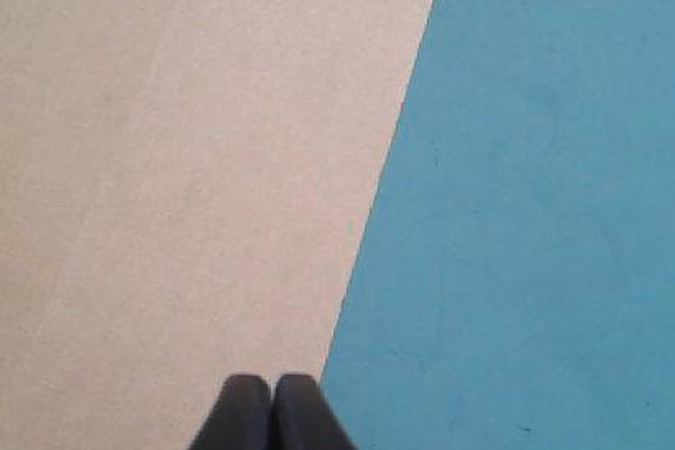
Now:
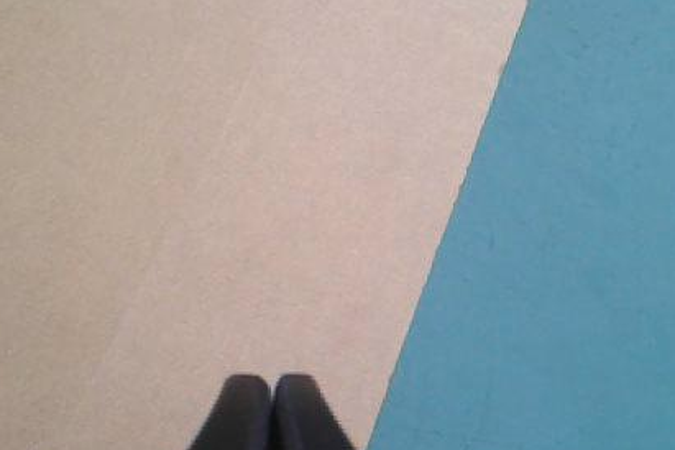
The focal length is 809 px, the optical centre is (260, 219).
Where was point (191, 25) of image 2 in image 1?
out of view
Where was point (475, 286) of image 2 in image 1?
[422, 204]
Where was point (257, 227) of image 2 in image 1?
[195, 162]
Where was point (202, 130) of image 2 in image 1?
[132, 67]
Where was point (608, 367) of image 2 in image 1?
[558, 272]
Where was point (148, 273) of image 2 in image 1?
[87, 218]
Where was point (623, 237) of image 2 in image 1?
[567, 142]
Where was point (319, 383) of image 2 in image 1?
[270, 314]
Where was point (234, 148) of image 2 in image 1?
[166, 83]
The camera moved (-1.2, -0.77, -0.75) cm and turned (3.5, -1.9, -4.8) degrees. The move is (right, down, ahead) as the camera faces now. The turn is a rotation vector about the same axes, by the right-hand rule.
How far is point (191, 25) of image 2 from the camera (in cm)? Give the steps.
In image 1: out of view, so can't triangulate
Depth ≈ 35.2 cm
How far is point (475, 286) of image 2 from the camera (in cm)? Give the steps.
In image 1: (422, 204)
Lens distortion: small
Corrected for the turn = (422, 204) rotated by (-3.5, 1.9, 4.8) degrees = (449, 268)
Shift in x = 449 − 475 = -26 px
Pixels from centre = 449 − 260 = 189 px
Depth = (focal length × move right − pixels from centre × move ahead) / shift = (809 × (-1.2) − 189 × (-0.75)) / (-26) = (-970.8 − (-141.75)) / (-26) = -829.05 / (-26) = 31.9 cm
